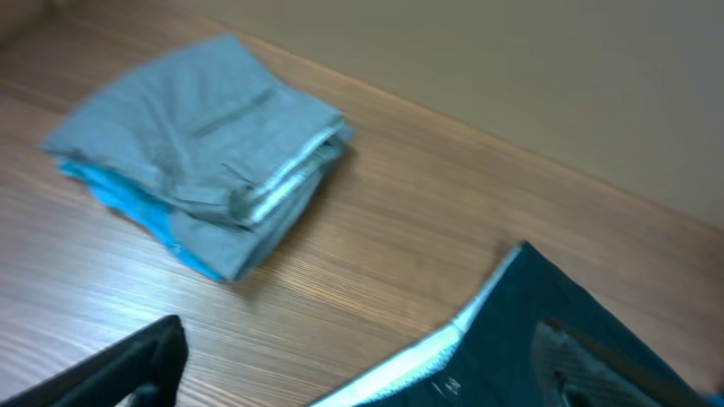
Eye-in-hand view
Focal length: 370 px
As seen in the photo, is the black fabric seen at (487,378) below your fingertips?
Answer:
Yes
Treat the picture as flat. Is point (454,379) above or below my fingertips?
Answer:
Below
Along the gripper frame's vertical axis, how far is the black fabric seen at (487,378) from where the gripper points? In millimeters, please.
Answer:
Down 304 millimeters
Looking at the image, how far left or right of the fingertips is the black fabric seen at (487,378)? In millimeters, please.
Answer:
Right 148 millimeters
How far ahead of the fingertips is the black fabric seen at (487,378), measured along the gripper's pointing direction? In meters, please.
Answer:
0.228 meters
